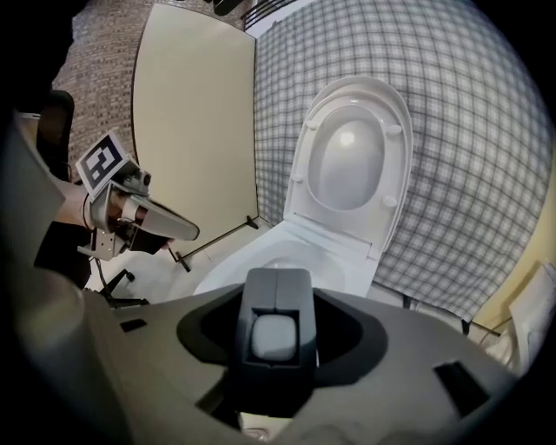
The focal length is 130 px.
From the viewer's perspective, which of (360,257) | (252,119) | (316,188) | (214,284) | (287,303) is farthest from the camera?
(252,119)

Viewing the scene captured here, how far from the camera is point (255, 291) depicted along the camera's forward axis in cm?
8.0

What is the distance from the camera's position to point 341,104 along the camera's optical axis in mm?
288

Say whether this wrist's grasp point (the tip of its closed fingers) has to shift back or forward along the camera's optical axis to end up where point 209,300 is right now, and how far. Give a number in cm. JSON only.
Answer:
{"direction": "back", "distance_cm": 4.4}

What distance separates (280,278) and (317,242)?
0.348 m

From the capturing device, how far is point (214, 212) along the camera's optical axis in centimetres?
96.3

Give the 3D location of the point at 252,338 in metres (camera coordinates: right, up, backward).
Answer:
(-0.015, -0.066, -0.058)

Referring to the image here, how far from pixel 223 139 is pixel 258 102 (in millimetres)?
421

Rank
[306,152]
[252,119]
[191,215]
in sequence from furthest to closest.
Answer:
[252,119] > [191,215] > [306,152]

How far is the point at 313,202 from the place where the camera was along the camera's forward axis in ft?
1.451

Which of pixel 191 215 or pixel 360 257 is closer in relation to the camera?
pixel 360 257

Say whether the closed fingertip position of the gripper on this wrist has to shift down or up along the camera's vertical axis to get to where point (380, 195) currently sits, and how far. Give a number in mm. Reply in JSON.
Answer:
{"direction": "up", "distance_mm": 118}

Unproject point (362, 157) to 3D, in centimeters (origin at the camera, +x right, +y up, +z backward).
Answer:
(26.1, 19.6, -34.7)

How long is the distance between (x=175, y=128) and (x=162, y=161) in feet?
0.683

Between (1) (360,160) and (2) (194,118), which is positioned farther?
(2) (194,118)

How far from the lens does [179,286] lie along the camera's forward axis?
2.186ft

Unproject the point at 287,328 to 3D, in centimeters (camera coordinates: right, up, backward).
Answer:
(0.5, -6.2, -6.3)

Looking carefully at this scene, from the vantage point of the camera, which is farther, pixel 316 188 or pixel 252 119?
pixel 252 119

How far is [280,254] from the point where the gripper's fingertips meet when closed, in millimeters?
365

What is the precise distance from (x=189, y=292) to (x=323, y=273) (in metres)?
0.783

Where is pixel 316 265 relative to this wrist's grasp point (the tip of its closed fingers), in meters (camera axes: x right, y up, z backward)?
(0.134, -0.101, -0.316)

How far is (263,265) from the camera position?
1.401ft

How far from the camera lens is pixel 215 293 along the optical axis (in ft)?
0.242

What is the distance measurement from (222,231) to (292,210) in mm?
785

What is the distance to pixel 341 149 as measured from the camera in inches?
15.06

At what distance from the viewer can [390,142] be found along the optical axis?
9.56 inches

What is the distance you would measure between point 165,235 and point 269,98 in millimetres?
1063
